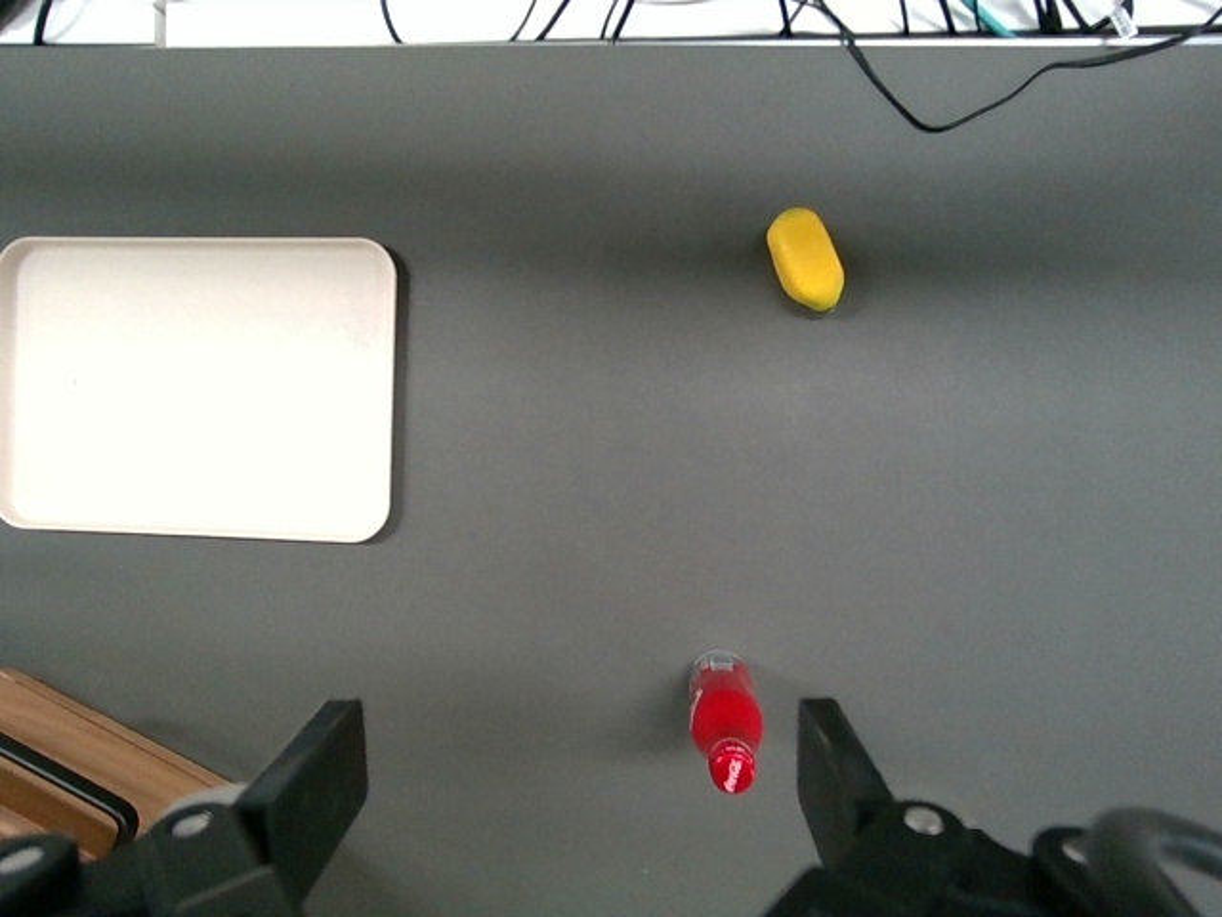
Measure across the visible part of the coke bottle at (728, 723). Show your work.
Real size: about 5.1 cm
Edge pixels: (690, 723), (762, 723)
Size in the image = 762 - 690 = 72 px
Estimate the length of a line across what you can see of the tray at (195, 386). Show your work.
Real size: about 26.9 cm
Edge pixels: (197, 536), (199, 240)
Size in the image = sqrt((199 - 197)^2 + (536 - 240)^2) = 296 px
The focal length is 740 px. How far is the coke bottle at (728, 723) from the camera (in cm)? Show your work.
Distance = focal length * real size / size in the image = 740 * 5.1 / 72 = 52.4 cm
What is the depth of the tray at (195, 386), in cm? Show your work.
Distance = focal length * real size / size in the image = 740 * 26.9 / 296 = 67.2 cm
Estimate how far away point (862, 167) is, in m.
0.621
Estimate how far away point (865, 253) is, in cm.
62.2
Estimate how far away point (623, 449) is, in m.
0.637
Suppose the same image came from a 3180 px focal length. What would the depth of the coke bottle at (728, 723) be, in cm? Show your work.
Distance = focal length * real size / size in the image = 3180 * 5.1 / 72 = 225.2 cm
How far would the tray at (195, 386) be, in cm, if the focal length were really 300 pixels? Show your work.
Distance = focal length * real size / size in the image = 300 * 26.9 / 296 = 27.3 cm
